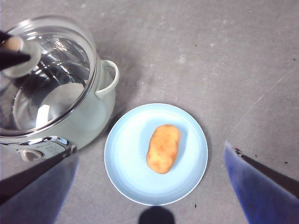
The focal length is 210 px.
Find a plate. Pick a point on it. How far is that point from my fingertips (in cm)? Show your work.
Where the fingertips would meet: pixel (152, 152), depth ~ 13.4 cm
Plate: pixel (126, 154), depth ~ 42.7 cm
Ahead = object depth - fingertip depth = 42.7 - 13.4 = 29.3 cm
Right of the fingertips ~ -5.3 cm
Down from the fingertips ~ 6.2 cm
Straight-line distance = sqrt(ahead**2 + right**2 + down**2) = sqrt(29.3**2 + (-5.3)**2 + 6.2**2) = 30.4 cm
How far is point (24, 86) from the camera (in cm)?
45.9
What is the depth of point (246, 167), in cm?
10.2
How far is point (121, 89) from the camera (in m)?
0.503
